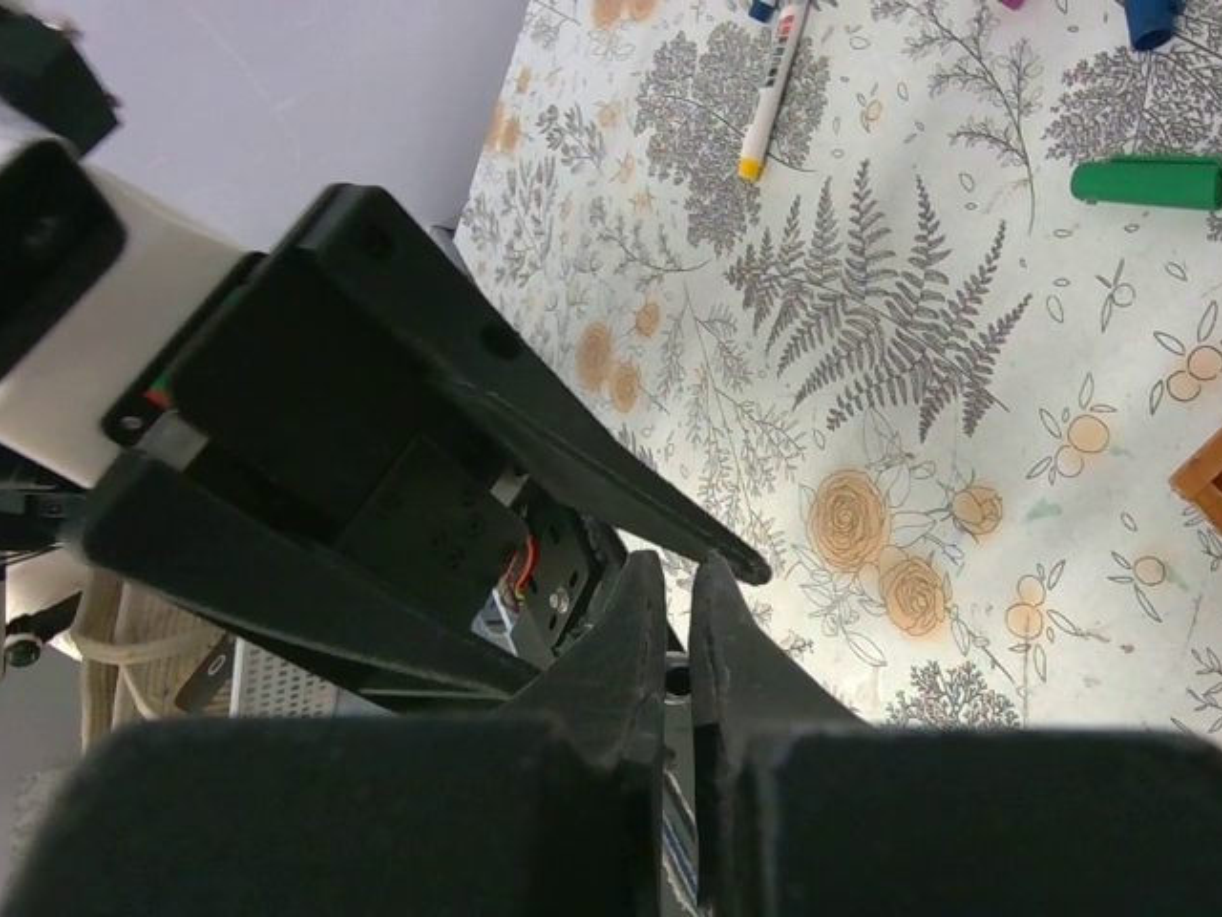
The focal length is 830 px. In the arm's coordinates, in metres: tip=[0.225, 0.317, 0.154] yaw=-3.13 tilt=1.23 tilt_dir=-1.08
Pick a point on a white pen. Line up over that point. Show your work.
White pen: pixel (745, 161)
Where the gripper would land: (1106, 561)
Offset right in the image ~ -0.145 m
Offset up in the image ~ 0.176 m
Image right, in the arm's axes = (cos(yaw), sin(yaw)) = (cos(-3.13), sin(-3.13)) = (-1.000, -0.012)
Image up, in the arm's axes = (-sin(yaw), cos(yaw)) = (0.012, -1.000)
Move = offset right * image right + offset up * image up = -0.145 * (-1.000, -0.012) + 0.176 * (0.012, -1.000) = (0.147, -0.174) m
New position = tip + move = (0.225, 0.317) + (0.147, -0.174) = (0.372, 0.143) m
Length of the move = sqrt(0.147**2 + (-0.174)**2) = 0.228 m
Lined up already (within 0.02 m)? 0.228 >= 0.02, so no
